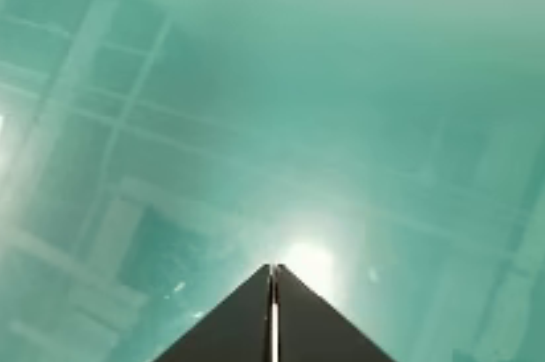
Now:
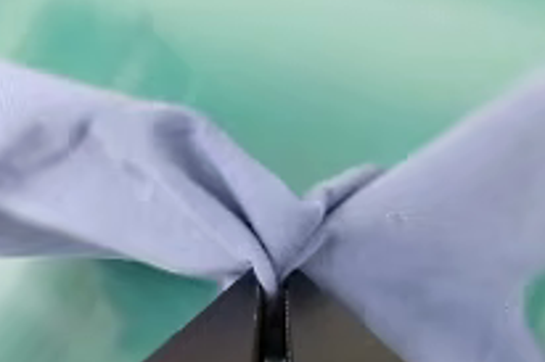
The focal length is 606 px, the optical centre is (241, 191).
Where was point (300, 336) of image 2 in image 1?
on the gripper
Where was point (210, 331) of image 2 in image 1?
on the gripper
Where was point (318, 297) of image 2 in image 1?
on the gripper
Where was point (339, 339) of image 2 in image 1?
on the gripper
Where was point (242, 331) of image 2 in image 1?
on the gripper
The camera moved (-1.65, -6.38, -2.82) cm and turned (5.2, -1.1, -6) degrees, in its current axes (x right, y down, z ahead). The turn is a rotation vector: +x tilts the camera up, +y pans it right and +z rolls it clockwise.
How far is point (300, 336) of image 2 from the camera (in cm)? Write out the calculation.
Match in image 1: it moves with the camera, so can't triangulate
Depth ≈ 12.3 cm
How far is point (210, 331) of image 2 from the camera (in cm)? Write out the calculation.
Match in image 1: it moves with the camera, so can't triangulate
Depth ≈ 12.2 cm
